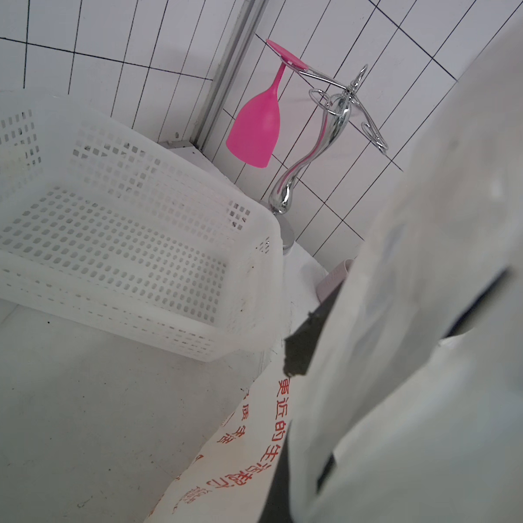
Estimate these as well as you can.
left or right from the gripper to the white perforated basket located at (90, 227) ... left
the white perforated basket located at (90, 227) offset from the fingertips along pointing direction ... 306 mm
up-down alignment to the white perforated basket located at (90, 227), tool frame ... down: 49 mm
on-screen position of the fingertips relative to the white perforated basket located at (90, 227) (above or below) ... below
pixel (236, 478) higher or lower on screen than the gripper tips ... lower
